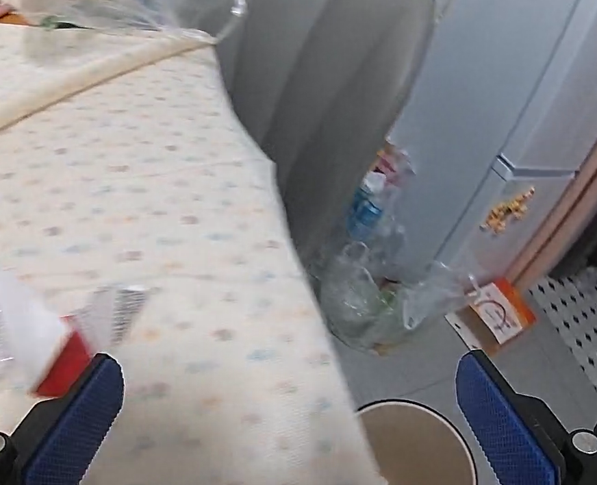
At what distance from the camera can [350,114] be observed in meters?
0.613

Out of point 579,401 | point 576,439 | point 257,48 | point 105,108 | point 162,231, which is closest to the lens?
point 576,439

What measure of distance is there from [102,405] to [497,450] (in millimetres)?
97

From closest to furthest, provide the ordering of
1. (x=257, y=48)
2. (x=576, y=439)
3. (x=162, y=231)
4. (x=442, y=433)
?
(x=576, y=439) < (x=162, y=231) < (x=442, y=433) < (x=257, y=48)

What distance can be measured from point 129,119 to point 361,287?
2.646 feet

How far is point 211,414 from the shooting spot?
181 mm

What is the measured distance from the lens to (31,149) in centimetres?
27.1

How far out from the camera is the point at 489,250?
3.802ft

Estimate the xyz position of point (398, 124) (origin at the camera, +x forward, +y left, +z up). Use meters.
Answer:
(1.214, -0.302, 0.356)

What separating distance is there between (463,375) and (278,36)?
2.374 ft

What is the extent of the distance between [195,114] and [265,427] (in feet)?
0.940

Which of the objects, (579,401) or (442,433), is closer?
(442,433)

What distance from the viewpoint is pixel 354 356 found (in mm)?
1122

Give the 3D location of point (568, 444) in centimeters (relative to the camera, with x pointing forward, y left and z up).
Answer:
(6.4, -5.4, -4.0)

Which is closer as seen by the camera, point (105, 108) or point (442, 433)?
point (105, 108)

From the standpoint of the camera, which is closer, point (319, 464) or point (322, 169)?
point (319, 464)

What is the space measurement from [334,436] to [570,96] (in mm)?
969

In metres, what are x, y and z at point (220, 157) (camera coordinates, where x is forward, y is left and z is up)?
(0.329, 0.062, 0.068)

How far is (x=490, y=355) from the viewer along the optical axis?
4.086 ft

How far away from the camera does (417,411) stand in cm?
57.2

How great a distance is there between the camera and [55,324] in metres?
0.151

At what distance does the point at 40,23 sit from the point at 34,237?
27.5cm

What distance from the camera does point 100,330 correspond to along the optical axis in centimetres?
18.1
